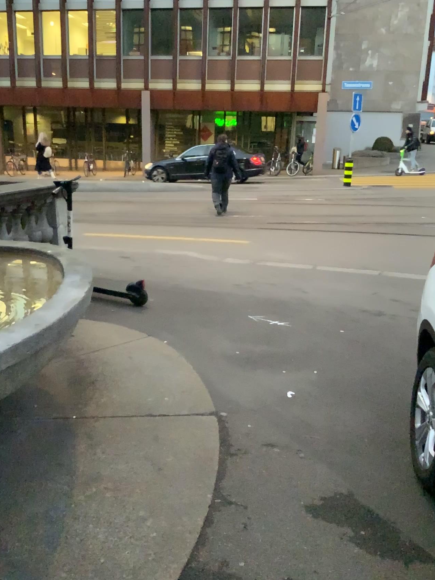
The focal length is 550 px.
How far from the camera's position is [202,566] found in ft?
6.82

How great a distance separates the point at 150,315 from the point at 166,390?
1.46m

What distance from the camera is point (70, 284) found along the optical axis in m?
2.85

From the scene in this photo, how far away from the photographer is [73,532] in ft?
7.25

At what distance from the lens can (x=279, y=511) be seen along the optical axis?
2399 millimetres

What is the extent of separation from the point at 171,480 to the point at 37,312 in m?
0.99

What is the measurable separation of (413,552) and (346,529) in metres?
0.26

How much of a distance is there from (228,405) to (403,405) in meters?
1.05

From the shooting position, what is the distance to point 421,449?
2657 mm

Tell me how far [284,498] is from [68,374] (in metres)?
1.73

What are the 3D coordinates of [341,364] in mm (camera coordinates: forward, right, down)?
(3904, 874, 525)

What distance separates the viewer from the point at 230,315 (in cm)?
490

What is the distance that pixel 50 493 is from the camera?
2437mm

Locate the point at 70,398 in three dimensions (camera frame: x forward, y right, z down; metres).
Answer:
(3.30, -0.88, 0.65)

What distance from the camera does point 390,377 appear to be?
3706 mm

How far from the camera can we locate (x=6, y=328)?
2212 mm

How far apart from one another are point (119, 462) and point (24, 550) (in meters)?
0.66

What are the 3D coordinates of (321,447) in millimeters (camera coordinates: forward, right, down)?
(2908, 541, 822)
